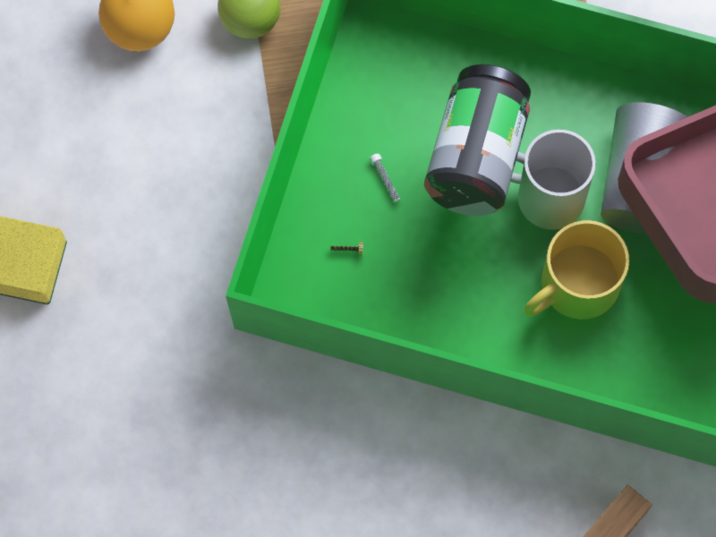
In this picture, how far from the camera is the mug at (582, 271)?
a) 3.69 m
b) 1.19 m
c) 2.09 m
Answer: c) 2.09 m
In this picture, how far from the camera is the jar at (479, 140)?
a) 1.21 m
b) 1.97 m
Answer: b) 1.97 m
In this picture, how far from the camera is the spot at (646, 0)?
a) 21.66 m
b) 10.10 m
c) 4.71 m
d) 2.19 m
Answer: d) 2.19 m
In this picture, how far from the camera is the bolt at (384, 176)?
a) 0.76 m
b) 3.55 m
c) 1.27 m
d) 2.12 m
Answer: d) 2.12 m
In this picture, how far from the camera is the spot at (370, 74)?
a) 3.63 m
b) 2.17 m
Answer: b) 2.17 m
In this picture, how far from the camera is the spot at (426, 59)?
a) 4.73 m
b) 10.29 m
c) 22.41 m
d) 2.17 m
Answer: d) 2.17 m
